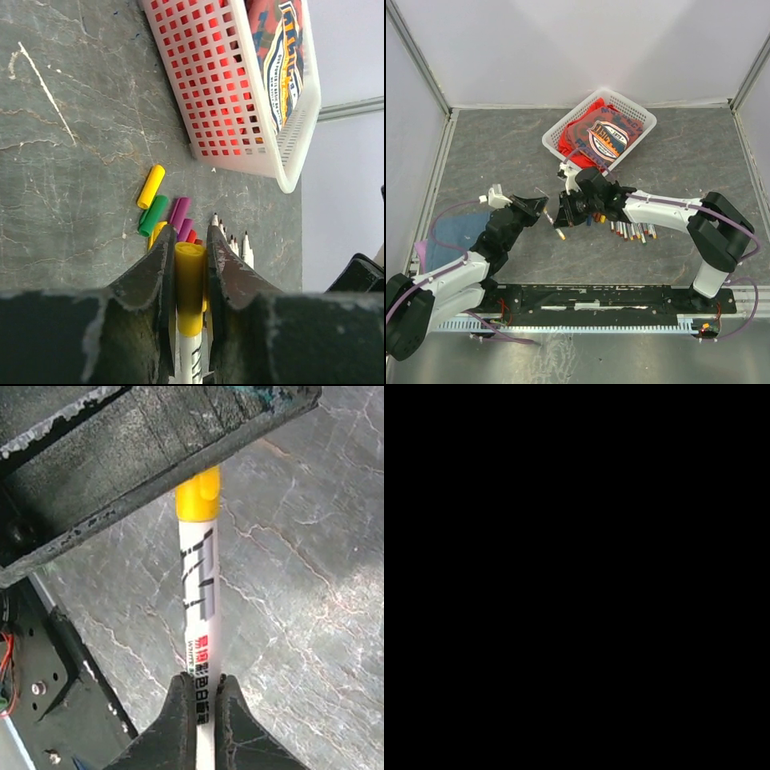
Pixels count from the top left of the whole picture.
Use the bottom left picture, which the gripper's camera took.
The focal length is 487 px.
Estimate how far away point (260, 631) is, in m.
0.241
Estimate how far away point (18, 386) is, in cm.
10.3
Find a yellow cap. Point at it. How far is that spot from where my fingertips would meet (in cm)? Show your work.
Where the fingertips would meet: at (208, 690), depth ≈ 14.9 cm
Yellow cap: at (196, 495), depth ≈ 12.4 cm
Ahead = object depth − fingertip depth = 12.4 − 14.9 = -2.5 cm
Right of the fingertips ≈ -0.3 cm
Down from the fingertips ≈ -5.2 cm
Total distance = √(ahead² + right² + down²) = √((-2.5)² + (-0.3)² + (-5.2)²) = 5.8 cm
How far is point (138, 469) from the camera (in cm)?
10.6
